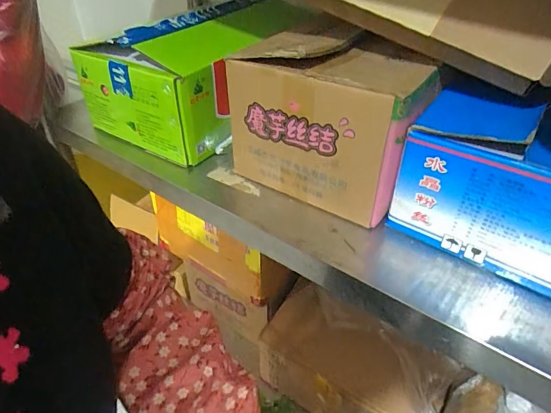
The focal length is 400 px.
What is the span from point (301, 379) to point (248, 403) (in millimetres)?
373

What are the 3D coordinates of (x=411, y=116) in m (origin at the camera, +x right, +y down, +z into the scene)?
(0.141, -0.094, 0.419)

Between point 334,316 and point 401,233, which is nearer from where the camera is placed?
point 401,233

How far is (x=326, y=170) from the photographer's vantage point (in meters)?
0.48

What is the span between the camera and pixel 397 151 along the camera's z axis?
445mm

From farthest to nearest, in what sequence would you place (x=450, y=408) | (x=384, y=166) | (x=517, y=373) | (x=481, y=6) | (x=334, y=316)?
(x=334, y=316), (x=450, y=408), (x=481, y=6), (x=384, y=166), (x=517, y=373)

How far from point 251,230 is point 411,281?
20.1 cm

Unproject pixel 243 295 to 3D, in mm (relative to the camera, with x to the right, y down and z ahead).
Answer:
(-61, 165, 740)

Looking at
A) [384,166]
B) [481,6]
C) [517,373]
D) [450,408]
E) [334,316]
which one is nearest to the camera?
[517,373]

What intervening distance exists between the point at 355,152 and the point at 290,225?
124 millimetres

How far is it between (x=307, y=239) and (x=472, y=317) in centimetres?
18.9

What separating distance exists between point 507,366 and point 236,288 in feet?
1.46

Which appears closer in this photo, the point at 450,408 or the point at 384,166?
the point at 384,166

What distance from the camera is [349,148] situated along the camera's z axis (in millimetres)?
456

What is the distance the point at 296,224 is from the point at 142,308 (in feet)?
0.74

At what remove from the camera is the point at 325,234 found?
0.50m

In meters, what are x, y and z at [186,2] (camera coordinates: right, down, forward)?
(-0.252, -0.581, 1.081)

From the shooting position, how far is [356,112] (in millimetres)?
418

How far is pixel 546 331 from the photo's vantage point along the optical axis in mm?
401

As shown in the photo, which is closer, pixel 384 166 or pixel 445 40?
pixel 445 40

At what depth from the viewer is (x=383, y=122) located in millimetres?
416

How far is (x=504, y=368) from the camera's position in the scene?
1.295ft

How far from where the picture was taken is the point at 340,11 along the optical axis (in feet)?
1.57
